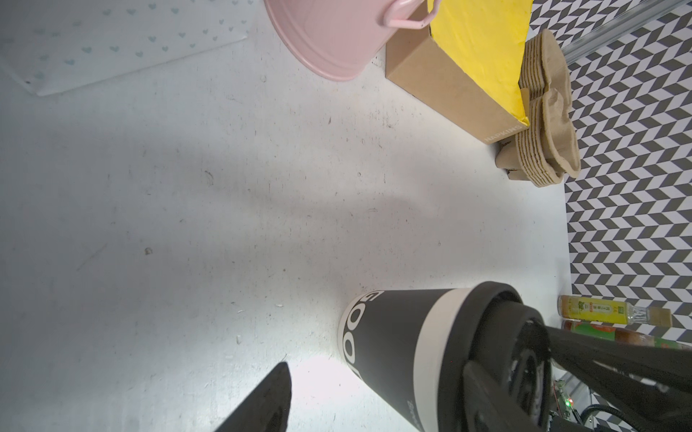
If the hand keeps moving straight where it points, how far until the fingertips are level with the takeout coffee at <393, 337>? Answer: 3.4 cm
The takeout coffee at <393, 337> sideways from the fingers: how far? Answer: 1.2 cm to the right
